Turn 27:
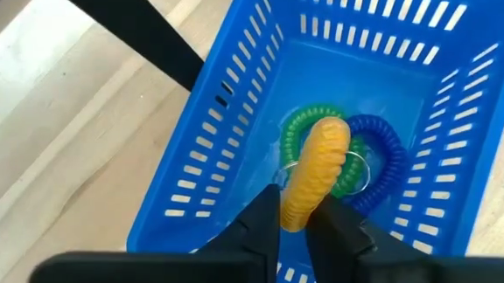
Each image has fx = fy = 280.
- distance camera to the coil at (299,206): 8.6 centimeters
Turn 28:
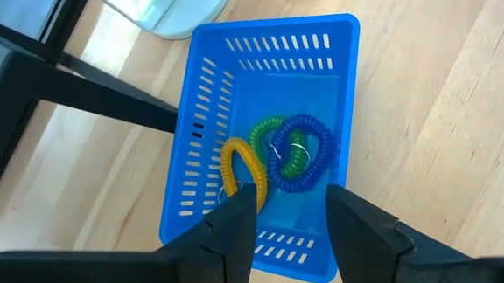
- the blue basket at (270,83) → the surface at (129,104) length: 11.4 centimeters
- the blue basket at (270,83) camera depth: 23.6 centimeters
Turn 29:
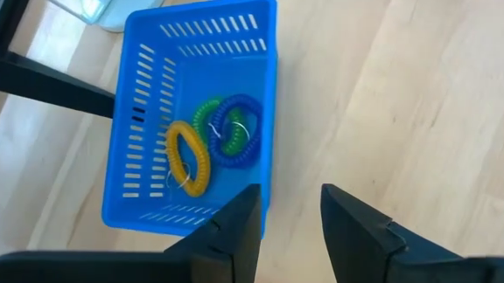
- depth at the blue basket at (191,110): 24.5 centimeters
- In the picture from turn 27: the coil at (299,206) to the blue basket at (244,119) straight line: 8.4 centimeters
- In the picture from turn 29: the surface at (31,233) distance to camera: 28.7 centimeters
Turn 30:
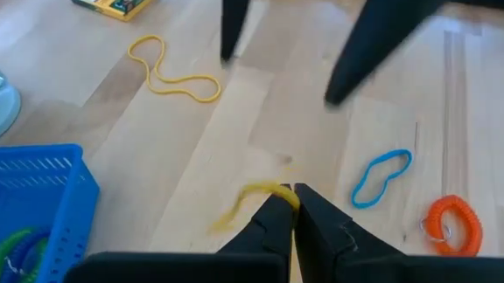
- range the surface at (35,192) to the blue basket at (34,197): 0.5 centimeters
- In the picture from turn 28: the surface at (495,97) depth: 17.7 centimeters
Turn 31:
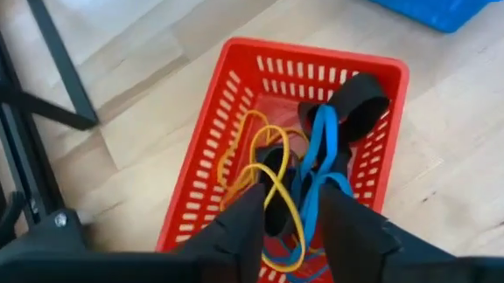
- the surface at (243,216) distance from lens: 7.5 centimeters
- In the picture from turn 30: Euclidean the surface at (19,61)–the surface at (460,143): 51.2 centimeters
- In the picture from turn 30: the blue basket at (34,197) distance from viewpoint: 26.2 centimeters
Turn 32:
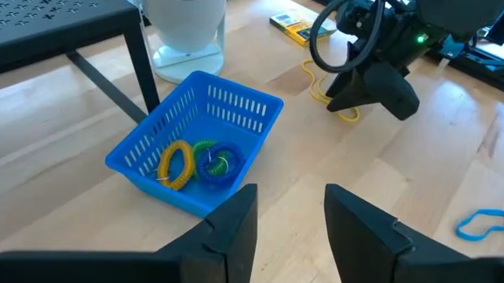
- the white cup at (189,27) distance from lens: 34.7 centimeters
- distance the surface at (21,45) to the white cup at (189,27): 19.3 centimeters
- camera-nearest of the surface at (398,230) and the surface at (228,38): The surface at (398,230)
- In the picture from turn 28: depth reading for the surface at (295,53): 20.4 centimeters
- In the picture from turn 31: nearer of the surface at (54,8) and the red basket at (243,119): The red basket at (243,119)
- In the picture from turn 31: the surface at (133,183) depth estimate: 24.5 centimeters
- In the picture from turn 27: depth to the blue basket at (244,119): 16.1 centimeters
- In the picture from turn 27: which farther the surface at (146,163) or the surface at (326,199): The surface at (146,163)
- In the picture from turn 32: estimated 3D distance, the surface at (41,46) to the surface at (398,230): 23.1 centimeters
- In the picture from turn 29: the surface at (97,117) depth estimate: 28.3 centimeters
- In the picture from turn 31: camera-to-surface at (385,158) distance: 14.5 centimeters
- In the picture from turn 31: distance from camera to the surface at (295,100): 22.2 centimeters
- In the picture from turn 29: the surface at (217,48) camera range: 23.3 centimeters
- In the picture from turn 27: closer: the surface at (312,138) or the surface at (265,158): The surface at (312,138)
